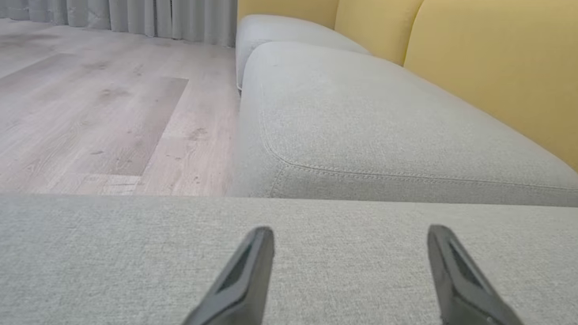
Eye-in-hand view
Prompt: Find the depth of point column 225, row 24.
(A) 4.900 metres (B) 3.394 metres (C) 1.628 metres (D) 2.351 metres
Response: (B) 3.394 metres

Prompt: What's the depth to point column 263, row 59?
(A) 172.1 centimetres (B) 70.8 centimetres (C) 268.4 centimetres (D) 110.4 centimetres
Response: (D) 110.4 centimetres

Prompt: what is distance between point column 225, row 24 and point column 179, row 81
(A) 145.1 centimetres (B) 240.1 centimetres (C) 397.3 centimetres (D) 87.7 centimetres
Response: (A) 145.1 centimetres

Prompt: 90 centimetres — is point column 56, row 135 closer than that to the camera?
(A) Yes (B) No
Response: (B) No

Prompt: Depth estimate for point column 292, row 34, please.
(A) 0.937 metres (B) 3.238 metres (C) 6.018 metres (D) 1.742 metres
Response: (D) 1.742 metres

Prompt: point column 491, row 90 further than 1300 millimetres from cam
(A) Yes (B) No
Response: (B) No

